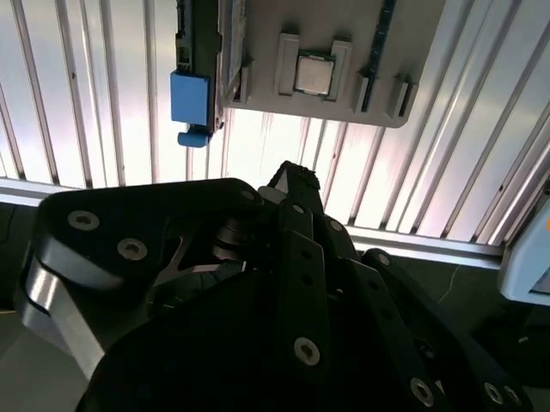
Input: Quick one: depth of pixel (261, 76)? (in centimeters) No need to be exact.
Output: 32
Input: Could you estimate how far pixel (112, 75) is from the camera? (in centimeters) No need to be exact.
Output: 34
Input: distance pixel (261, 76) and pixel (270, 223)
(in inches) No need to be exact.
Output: 10
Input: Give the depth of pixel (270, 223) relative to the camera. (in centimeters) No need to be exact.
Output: 11
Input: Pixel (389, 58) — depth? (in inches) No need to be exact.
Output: 12
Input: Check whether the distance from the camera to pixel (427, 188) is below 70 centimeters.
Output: Yes
